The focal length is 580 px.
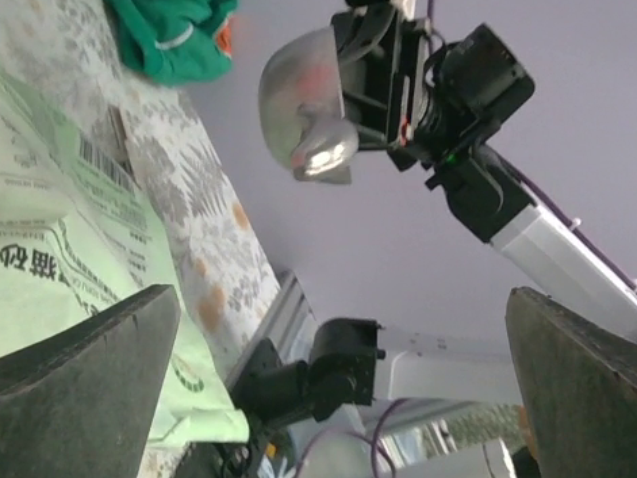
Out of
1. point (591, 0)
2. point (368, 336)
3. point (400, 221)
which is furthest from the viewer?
point (400, 221)

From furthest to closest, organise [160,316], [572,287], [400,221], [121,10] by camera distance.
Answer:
[400,221]
[121,10]
[572,287]
[160,316]

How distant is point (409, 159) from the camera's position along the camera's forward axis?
0.511 meters

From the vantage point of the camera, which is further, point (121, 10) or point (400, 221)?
point (400, 221)

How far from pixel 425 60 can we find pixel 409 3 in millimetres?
45

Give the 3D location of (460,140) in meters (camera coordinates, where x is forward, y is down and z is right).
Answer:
(0.474, -0.082, 0.118)

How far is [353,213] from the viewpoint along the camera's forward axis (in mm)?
887

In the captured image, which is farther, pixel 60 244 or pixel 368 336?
pixel 368 336

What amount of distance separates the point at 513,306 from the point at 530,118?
0.706 m

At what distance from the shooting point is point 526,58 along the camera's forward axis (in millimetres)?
759

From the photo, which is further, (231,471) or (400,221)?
(400,221)

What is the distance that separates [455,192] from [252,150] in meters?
0.447

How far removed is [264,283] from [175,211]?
0.204 meters

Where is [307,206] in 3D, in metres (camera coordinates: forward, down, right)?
(0.895, -0.051, -0.015)

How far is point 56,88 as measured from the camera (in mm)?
517

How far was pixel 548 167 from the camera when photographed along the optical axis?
799 millimetres

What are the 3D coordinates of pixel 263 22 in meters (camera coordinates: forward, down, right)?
(0.823, -0.309, -0.078)

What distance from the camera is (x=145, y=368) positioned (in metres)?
0.129

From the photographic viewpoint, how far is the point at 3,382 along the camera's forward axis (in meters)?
0.085

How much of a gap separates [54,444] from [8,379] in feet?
0.042

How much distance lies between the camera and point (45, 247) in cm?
25.2

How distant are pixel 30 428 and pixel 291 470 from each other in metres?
0.622

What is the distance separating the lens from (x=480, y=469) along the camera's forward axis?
843 mm
